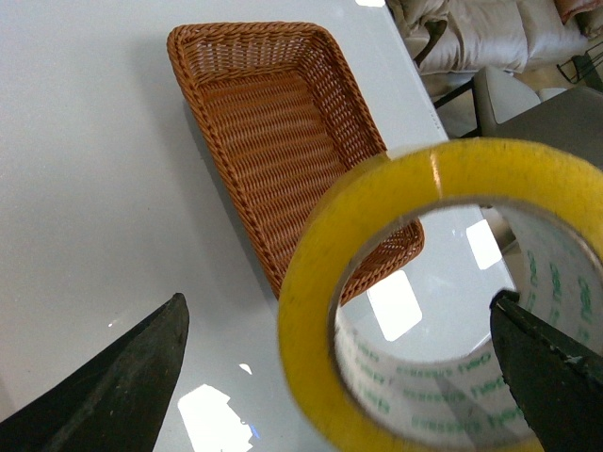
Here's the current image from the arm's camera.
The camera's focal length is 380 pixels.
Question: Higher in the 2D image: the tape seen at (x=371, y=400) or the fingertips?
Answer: the fingertips

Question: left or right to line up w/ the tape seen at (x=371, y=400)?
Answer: right

